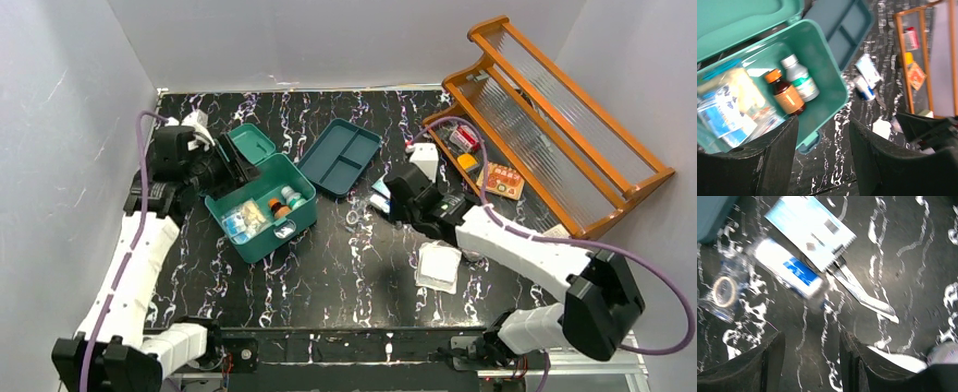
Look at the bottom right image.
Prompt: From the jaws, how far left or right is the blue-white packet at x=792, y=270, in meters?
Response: left 0.025 meters

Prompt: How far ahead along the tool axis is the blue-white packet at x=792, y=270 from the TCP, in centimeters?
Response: 10.3 centimeters

